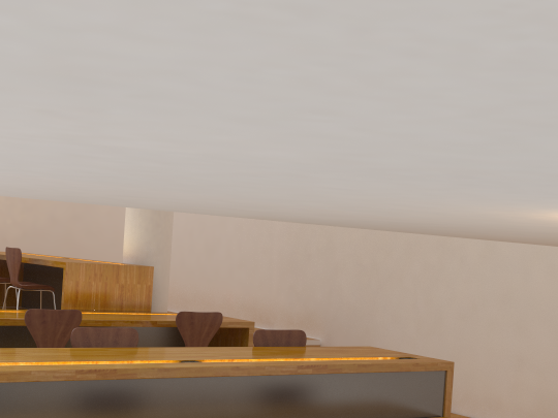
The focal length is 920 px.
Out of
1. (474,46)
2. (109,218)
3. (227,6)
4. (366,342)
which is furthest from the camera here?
(109,218)

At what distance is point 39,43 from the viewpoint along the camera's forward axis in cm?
39

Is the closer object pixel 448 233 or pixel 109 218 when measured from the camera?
pixel 448 233

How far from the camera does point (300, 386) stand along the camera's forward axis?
459 cm

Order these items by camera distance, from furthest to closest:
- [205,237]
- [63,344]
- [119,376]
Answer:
[205,237] > [63,344] > [119,376]

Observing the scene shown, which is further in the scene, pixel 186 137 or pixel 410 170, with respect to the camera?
pixel 410 170

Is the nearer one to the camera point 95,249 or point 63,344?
point 63,344

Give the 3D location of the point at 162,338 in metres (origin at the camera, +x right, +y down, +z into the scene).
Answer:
(-0.97, 1.08, 7.61)

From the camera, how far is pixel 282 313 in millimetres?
9135

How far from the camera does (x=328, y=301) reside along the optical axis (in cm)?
853

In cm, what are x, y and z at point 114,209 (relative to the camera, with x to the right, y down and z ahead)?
(-203, 0, 1137)

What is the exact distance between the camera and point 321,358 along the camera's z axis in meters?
4.95

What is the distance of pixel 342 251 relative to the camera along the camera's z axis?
842 centimetres

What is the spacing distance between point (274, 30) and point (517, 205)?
2.87ft

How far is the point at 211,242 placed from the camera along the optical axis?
1043 centimetres

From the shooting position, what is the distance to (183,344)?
304 inches

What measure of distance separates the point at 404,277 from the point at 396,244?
305 millimetres

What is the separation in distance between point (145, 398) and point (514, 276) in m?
3.50

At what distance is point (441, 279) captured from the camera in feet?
24.0

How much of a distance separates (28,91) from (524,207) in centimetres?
81

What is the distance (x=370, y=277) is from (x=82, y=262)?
2487mm

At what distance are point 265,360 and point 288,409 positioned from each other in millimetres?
313

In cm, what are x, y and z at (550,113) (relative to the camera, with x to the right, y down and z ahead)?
(14, -5, 47)
